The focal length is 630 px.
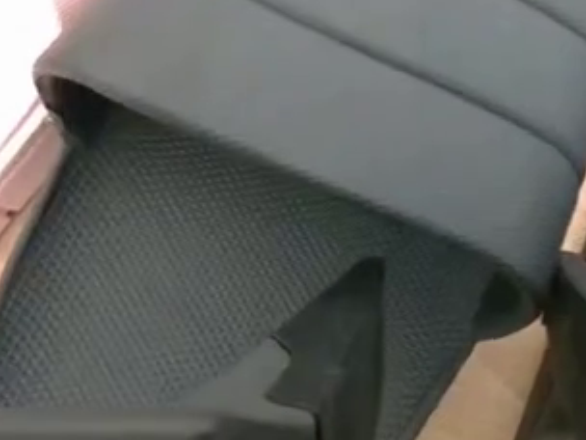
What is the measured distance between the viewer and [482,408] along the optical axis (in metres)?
0.145

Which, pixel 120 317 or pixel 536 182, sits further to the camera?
pixel 120 317

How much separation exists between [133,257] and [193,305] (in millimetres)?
16

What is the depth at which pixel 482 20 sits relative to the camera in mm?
104

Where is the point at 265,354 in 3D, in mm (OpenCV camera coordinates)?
(-3, 15, 72)

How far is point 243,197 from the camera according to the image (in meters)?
0.131

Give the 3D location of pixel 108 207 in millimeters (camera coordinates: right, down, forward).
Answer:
(-36, -3, 135)

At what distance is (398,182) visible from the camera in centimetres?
9.6

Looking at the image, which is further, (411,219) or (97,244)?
(97,244)

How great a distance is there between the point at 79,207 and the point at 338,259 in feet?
0.175

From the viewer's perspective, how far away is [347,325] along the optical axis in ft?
0.254

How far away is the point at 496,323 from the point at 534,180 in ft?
0.109

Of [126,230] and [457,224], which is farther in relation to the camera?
[126,230]

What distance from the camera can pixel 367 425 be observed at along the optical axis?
8.6 centimetres

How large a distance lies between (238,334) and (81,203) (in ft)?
0.136

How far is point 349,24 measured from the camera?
10.3 cm

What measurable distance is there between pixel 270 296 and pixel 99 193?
4.1 cm

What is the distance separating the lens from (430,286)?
12.6cm

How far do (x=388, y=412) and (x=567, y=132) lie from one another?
64 millimetres

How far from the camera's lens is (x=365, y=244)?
0.127m

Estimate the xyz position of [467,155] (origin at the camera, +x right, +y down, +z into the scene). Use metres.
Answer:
(0.028, -0.010, 0.098)
